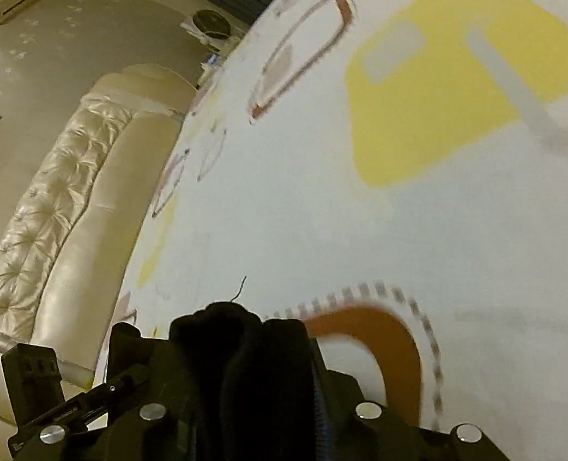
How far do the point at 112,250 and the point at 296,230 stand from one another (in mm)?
1089

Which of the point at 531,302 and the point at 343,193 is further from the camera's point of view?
the point at 343,193

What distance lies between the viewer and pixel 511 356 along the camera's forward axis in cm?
9.3

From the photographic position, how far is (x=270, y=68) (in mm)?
588

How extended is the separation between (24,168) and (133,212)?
76.5 centimetres

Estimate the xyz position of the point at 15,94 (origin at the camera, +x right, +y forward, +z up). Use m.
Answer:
(-1.568, 1.399, 0.875)

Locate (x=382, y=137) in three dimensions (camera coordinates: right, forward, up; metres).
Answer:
(0.067, 0.215, 0.064)

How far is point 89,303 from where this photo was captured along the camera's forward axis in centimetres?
100.2

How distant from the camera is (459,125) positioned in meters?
0.160

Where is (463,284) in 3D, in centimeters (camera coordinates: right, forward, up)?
(7.6, 12.5, -2.1)

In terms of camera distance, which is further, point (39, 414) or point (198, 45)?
point (198, 45)

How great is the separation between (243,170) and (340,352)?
1.068 feet

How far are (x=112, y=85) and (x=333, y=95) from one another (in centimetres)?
165.0

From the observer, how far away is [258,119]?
494mm

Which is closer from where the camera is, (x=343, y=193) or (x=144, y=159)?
(x=343, y=193)

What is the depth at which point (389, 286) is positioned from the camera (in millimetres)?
160

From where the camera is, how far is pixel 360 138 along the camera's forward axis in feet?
0.783

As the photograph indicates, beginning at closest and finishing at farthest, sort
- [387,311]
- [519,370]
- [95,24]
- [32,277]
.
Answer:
1. [519,370]
2. [387,311]
3. [32,277]
4. [95,24]

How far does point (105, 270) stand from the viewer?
1089mm

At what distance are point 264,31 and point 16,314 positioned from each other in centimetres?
126.6

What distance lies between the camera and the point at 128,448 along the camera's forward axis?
56 mm

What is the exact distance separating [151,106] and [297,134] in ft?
4.752

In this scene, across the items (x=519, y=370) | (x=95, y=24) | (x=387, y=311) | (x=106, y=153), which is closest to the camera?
(x=519, y=370)
